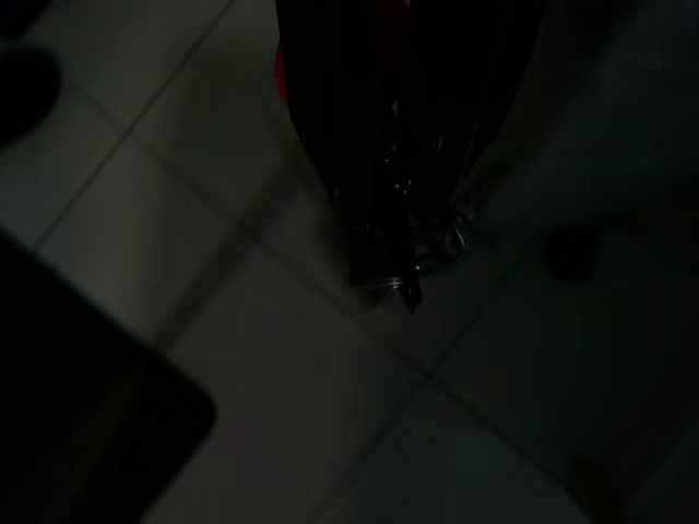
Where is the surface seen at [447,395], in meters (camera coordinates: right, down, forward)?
(0.149, 0.195, 0.672)

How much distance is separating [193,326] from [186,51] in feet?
1.406

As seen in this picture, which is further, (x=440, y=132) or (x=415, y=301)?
(x=415, y=301)

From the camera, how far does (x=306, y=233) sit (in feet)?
2.193

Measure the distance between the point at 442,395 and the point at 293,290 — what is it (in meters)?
0.283

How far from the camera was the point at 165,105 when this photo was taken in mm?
671

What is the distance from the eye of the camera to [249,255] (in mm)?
673

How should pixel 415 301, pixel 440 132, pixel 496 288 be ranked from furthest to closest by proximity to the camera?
pixel 496 288
pixel 415 301
pixel 440 132

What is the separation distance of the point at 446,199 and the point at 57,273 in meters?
0.780

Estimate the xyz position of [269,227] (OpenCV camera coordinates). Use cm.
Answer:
(-12.6, -6.5, 67.0)

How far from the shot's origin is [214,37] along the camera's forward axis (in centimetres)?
66.4

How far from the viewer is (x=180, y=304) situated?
0.682 metres

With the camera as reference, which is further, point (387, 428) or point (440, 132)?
point (387, 428)

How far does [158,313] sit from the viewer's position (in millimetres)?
684

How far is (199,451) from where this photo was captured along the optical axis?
27.50 inches

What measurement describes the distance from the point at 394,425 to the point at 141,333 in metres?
0.426

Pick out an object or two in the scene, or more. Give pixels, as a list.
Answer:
- keys (437, 247)

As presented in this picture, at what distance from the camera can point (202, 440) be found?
694 mm
